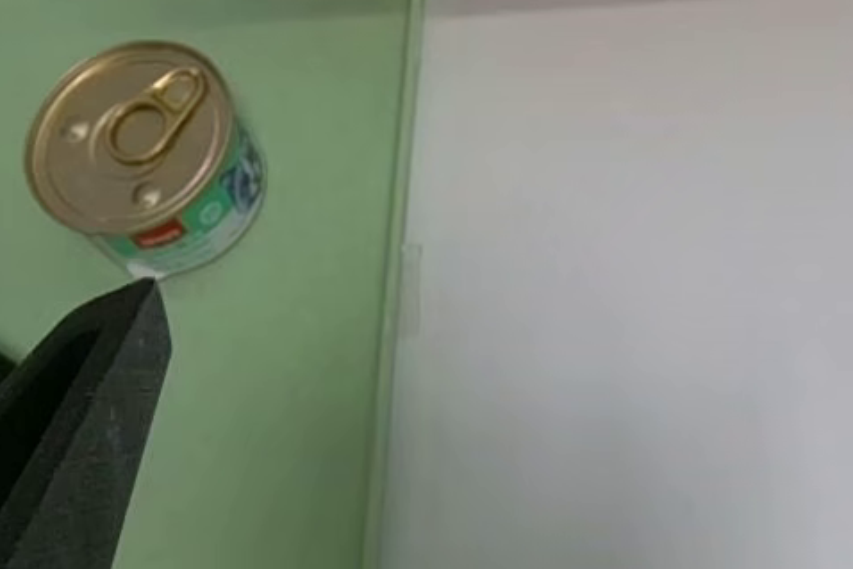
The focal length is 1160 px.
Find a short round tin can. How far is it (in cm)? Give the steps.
Location: (143, 150)
Edges: (89, 59), (193, 266)
Span in pixels = √((193 − 89)² + (266 − 59)²) = 232 px
True span ≈ 7.3 cm
Depth = focal length × true span / span in pixels = 1160 × 7.3 / 232 = 36.5 cm
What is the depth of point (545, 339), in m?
0.339
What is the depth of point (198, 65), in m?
0.352
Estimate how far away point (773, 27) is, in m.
0.365
